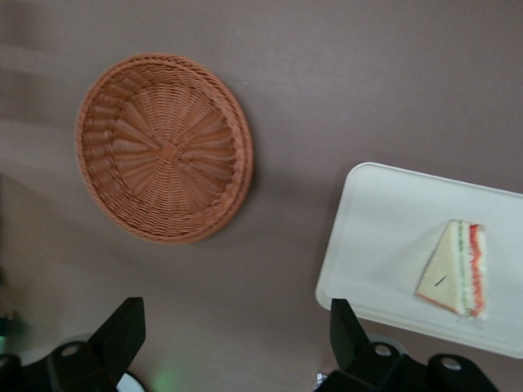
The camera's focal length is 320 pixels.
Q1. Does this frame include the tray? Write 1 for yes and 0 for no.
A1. 1

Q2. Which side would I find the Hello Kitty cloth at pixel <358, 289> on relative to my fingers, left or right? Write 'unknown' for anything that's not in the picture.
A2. unknown

